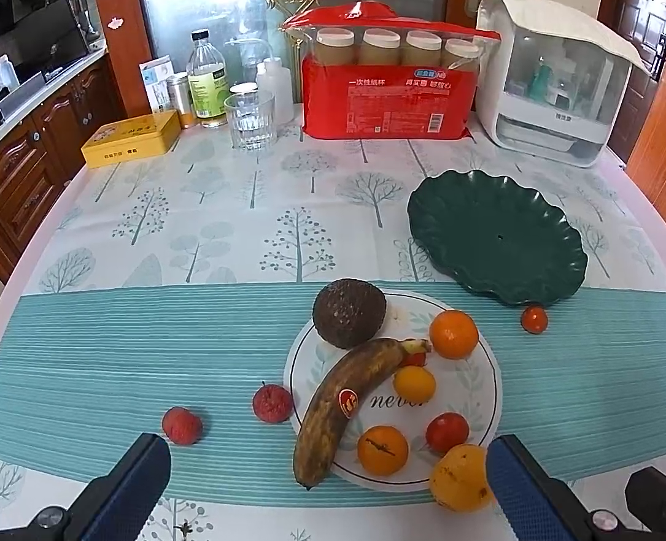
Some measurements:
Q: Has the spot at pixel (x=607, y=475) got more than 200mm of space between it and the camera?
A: yes
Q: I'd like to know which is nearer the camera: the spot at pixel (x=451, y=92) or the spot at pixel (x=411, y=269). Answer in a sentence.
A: Pretty sure it's the spot at pixel (x=411, y=269).
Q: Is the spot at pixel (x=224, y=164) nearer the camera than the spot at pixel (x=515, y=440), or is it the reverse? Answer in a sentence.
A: The spot at pixel (x=515, y=440) is closer.
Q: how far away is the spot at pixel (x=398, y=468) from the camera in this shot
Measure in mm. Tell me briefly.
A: Approximately 256mm.
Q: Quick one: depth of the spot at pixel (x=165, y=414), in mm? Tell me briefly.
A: Depth: 272mm.
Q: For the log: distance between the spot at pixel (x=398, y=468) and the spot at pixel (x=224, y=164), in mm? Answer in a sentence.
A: My estimate is 504mm.
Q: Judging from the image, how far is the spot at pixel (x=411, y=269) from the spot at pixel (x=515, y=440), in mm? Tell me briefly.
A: Estimated: 328mm.
